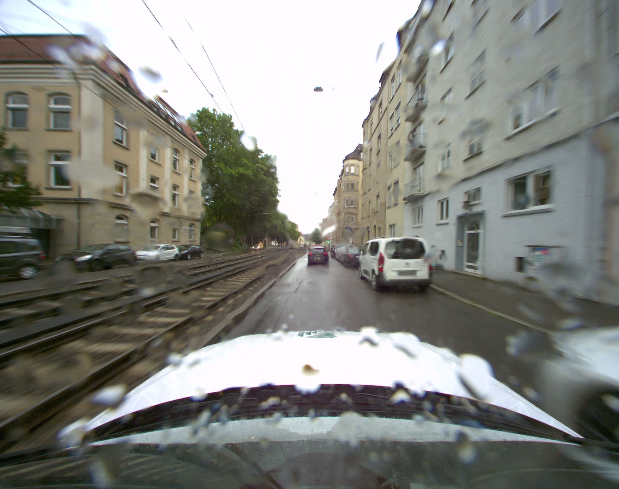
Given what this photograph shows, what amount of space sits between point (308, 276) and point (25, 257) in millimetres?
11547

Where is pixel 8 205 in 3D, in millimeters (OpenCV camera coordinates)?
(-15694, -1883, 11894)

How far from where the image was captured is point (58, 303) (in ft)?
19.2

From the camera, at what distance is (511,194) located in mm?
8204

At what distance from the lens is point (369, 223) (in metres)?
28.7

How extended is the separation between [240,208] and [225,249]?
25.6 feet

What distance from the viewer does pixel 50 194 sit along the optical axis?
16.9 meters

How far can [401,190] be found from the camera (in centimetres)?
1826

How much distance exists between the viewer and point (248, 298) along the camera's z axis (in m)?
6.27

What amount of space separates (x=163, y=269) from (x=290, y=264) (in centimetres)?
775

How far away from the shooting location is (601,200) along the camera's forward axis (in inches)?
212

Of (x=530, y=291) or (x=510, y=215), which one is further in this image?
(x=510, y=215)

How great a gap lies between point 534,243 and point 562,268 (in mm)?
860

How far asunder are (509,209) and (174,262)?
21.7 m

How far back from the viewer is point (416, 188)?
1551 cm

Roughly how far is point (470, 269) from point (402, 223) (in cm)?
798

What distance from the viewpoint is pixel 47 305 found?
558 centimetres

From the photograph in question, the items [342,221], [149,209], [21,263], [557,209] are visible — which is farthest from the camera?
[342,221]

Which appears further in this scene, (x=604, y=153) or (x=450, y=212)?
(x=450, y=212)

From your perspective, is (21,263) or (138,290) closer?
(138,290)

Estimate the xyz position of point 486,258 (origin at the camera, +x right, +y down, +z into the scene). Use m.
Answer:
(6.77, 0.61, 9.06)

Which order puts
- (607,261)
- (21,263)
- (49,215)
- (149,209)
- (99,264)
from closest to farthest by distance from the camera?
(607,261) → (21,263) → (99,264) → (49,215) → (149,209)

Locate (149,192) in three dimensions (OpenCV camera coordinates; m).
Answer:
(-16.26, -4.98, 22.91)
